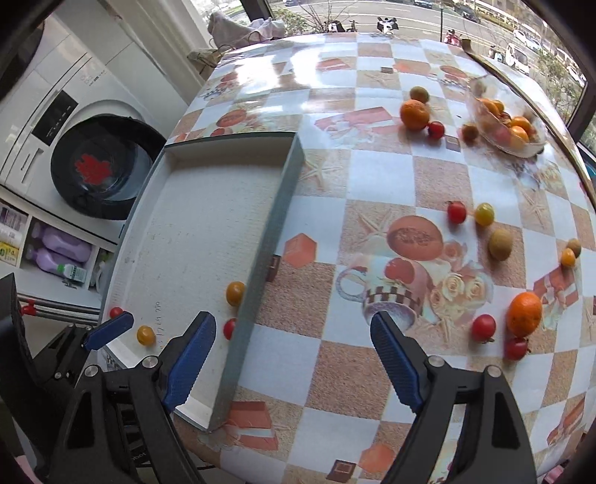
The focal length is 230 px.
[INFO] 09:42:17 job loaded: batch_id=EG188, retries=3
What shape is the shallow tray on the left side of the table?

Rectangular

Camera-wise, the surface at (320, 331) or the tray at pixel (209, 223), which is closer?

The surface at (320, 331)

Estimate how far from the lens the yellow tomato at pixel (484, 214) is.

14.9 cm

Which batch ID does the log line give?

EG188

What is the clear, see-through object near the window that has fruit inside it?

It is a clear bowl holding fruit.

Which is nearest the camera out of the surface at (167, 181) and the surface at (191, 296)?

The surface at (191, 296)

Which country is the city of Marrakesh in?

Morocco

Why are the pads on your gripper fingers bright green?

The pads on my gripper fingers are actually blue, not green.

